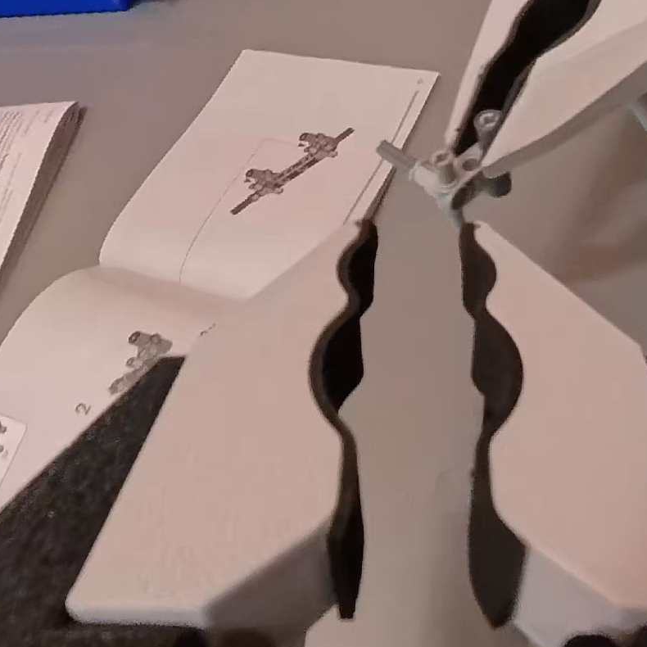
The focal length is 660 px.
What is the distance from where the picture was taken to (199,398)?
0.092 m

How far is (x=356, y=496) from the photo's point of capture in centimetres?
7.7

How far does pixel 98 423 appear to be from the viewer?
0.297 feet

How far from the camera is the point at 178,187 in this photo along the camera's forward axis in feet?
0.963

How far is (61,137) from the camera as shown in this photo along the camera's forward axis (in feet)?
1.115

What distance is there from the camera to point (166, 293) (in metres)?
0.264

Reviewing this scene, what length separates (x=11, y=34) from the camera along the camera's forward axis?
39.8 centimetres
